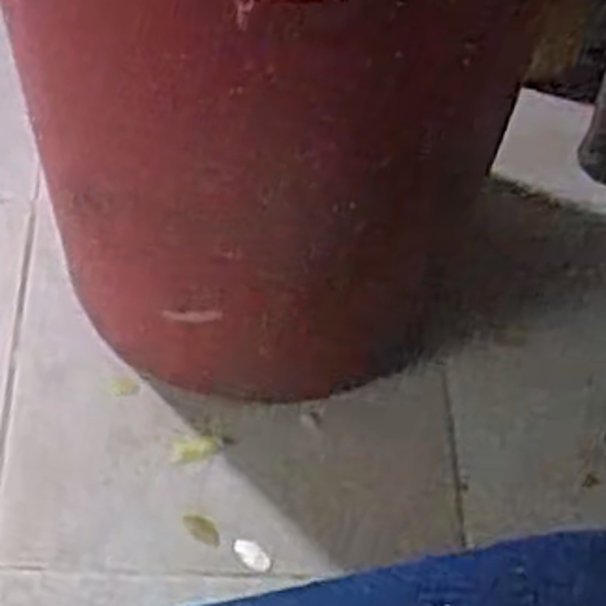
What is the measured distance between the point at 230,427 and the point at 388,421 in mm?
140

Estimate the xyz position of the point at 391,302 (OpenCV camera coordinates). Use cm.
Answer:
(7.5, -0.1, 104.1)

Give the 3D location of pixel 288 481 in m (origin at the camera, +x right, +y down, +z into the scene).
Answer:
(-0.015, 0.160, 1.056)

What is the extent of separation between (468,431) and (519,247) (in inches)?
6.52

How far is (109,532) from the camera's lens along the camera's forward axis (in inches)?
38.63

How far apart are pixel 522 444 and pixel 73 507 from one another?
0.393 m

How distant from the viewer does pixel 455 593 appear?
0.484 meters

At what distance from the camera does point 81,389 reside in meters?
1.054

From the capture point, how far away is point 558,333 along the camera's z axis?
1.036m

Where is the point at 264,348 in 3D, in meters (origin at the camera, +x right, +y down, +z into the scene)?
(-0.036, 0.042, 1.063)

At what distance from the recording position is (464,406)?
1.049 meters

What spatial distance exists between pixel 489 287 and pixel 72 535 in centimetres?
41.7

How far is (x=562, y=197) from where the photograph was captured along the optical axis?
4.119ft

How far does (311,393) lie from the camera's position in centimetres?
106.0

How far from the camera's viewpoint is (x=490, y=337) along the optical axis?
1039mm

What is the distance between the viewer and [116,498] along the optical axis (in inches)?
39.17
